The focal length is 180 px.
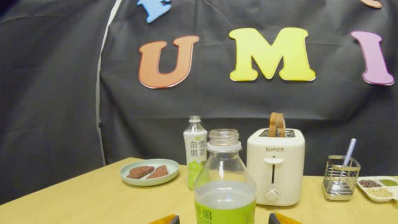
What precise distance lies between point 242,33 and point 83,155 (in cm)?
105.7

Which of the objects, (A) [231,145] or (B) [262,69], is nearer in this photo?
(A) [231,145]

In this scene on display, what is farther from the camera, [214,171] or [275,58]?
[275,58]

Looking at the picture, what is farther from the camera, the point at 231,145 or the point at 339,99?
the point at 339,99

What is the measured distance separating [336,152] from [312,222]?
1.335 ft

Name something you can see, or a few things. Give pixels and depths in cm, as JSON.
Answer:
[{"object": "toaster", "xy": [275, 166], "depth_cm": 34.2}, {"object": "bottle", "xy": [225, 209], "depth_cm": 13.6}]

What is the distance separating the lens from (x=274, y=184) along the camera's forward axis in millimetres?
339

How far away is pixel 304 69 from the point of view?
1.950 feet

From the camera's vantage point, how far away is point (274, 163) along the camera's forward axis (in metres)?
0.337

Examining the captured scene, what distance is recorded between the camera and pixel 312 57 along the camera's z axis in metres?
0.581

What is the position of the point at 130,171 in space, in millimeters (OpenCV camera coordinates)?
(-254, 233, 600)

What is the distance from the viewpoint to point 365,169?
1.472ft

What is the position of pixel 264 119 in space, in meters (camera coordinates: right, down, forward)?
(0.239, 0.027, 0.649)

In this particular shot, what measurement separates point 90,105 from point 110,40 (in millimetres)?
487

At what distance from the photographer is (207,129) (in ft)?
2.411

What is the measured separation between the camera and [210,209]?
0.140 m

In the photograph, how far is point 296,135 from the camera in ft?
1.344

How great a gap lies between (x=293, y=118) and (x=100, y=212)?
69.8cm
